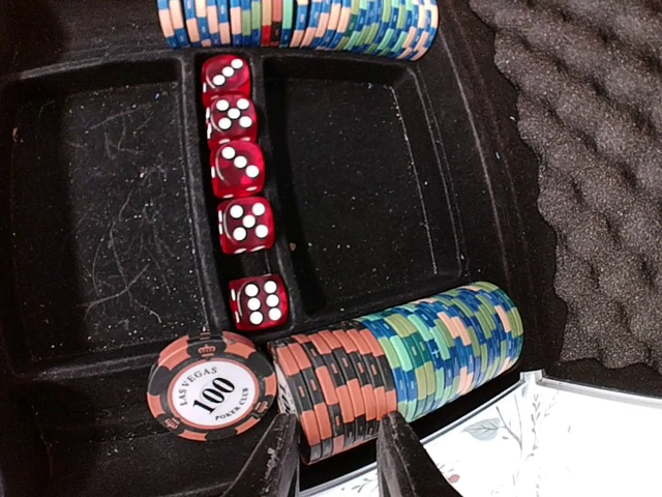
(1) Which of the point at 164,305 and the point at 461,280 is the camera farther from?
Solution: the point at 461,280
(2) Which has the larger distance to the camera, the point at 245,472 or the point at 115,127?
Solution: the point at 115,127
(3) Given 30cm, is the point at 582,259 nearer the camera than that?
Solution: yes
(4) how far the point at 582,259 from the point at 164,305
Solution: 15.8cm
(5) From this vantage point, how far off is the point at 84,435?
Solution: 8.6cm
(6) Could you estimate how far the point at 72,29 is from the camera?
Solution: 9.6cm
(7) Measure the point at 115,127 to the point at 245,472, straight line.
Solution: 11.4cm
